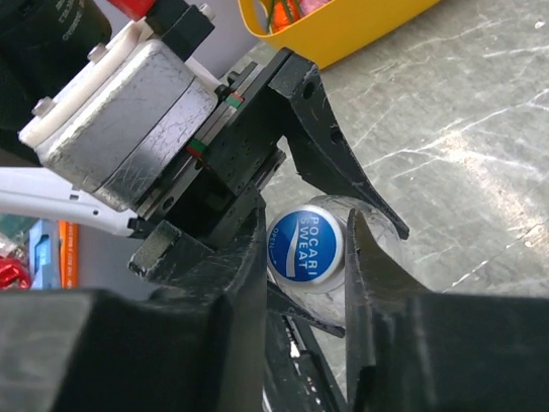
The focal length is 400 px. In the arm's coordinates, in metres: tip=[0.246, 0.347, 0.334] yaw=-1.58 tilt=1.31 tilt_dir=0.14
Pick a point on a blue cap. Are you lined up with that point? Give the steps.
Blue cap: at (305, 238)
Spot straight below the gripper: (308, 219)
Offset right in the picture ~ 0.002 m
Offset up in the picture ~ -0.009 m
Picture right, in the arm's axes = (cos(yaw), sin(yaw)) = (cos(-1.58), sin(-1.58)) = (-0.009, -1.000)
Picture up, in the arm's axes = (-sin(yaw), cos(yaw)) = (1.000, -0.009)
Move = offset right * picture right + offset up * picture up = 0.002 * (-0.009, -1.000) + (-0.009) * (1.000, -0.009) = (-0.009, -0.002) m
New position = tip + move = (0.246, 0.347) + (-0.009, -0.002) = (0.237, 0.345) m
Length of the move = sqrt((-0.009)**2 + (-0.002)**2) = 0.009 m
Lined up (within 0.02 m)? 0.009 < 0.02, so yes
